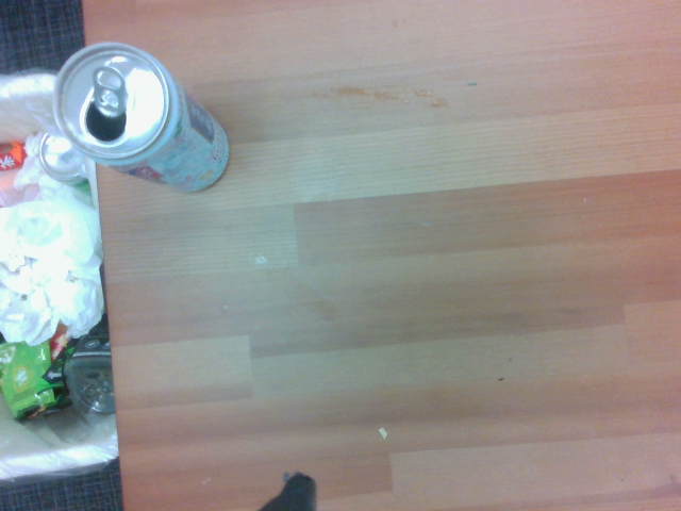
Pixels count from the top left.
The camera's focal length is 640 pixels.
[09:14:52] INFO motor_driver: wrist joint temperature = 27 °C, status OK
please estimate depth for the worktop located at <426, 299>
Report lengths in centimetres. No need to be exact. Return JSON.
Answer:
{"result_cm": 44}
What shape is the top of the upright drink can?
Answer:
Round
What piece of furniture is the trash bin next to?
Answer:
A wooden table
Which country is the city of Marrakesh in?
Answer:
Morocco
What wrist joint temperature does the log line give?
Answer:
27 °C
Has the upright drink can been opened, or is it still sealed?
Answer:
It has been opened
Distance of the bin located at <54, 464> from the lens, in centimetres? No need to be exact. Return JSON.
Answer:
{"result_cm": 50}
